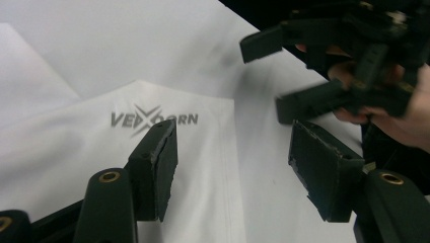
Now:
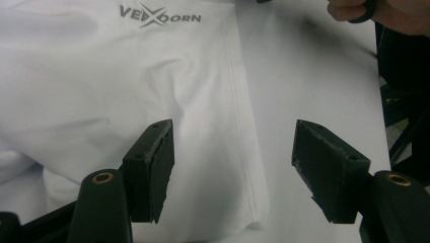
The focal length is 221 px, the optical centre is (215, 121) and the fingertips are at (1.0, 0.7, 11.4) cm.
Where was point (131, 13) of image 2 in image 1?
[123, 120]
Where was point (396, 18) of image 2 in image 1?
[394, 130]
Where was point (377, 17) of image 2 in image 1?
[376, 122]
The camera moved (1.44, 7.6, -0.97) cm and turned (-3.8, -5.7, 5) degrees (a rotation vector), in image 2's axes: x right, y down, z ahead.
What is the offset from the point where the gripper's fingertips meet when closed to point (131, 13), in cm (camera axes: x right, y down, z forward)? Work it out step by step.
In image 1: (123, 120)
Lens distortion: small
Corrected for the turn = (123, 120) rotated by (3.8, 5.7, -5) degrees = (147, 112)
Parallax in y = 112 - 13 = 99 px
Pixels from centre = 112 - 121 = -9 px
Depth = (focal length × move down - pixels from centre × move ahead) / parallax = (221 × 7.6 - (-9) × (-0.97)) / 99 = (1679.6 - 8.73) / 99 = 1670.87 / 99 = 16.9 cm
Right of the camera ≈ -6.5 cm
Down from the camera ≈ -8.4 cm
From the fingertips = (right, down, depth) - fingertips = (-6.5, -8.4, 16.9) - (1.0, 0.7, 11.4) = (-7.5, -9.1, 5.5) cm
Between the fingers? no
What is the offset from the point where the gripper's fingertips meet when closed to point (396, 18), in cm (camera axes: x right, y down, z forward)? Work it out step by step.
In image 1: (394, 130)
Lens distortion: small
Corrected for the turn = (394, 130) rotated by (3.8, 5.7, -5) degrees = (434, 97)
Parallax in y = 97 - 18 = 79 px
Pixels from centre = 97 - 121 = -24 px
Depth = (focal length × move down - pixels from centre × move ahead) / parallax = (221 × 7.6 - (-24) × (-0.97)) / 79 = (1679.6 - 23.28) / 79 = 1656.32 / 79 = 21.0 cm
Right of the camera ≈ 17.4 cm
Down from the camera ≈ -9.9 cm
From the fingertips = (right, down, depth) - fingertips = (17.4, -9.9, 21.0) - (1.0, 0.7, 11.4) = (16.4, -10.6, 9.6) cm
Between the fingers? no
